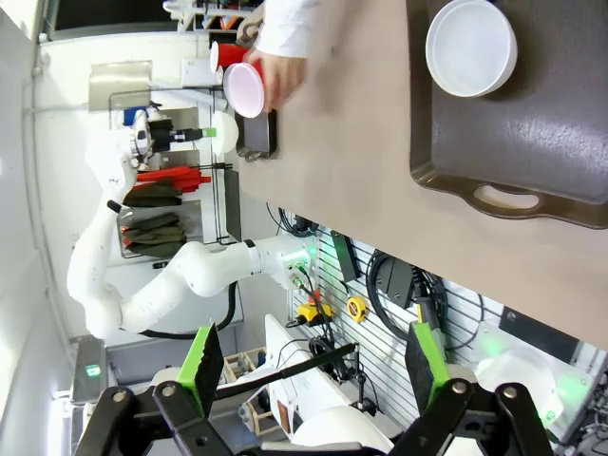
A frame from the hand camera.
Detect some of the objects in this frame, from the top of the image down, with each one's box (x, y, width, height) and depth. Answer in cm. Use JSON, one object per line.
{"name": "brown serving tray", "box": [407, 0, 201, 229], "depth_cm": 29.0}
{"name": "white bowl", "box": [426, 0, 92, 97], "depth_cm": 33.6}
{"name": "black tray", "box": [235, 110, 42, 52], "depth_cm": 97.4}
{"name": "red cloth", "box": [137, 165, 75, 28], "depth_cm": 415.1}
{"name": "dark green cloth", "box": [124, 179, 58, 28], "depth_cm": 405.9}
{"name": "dark green cloth", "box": [128, 213, 52, 18], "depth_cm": 427.8}
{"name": "dark green cloth", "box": [124, 225, 62, 19], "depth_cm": 422.6}
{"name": "dark green cloth", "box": [127, 240, 58, 18], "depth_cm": 427.1}
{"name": "yellow tape measure", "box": [347, 296, 21, 27], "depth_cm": 88.4}

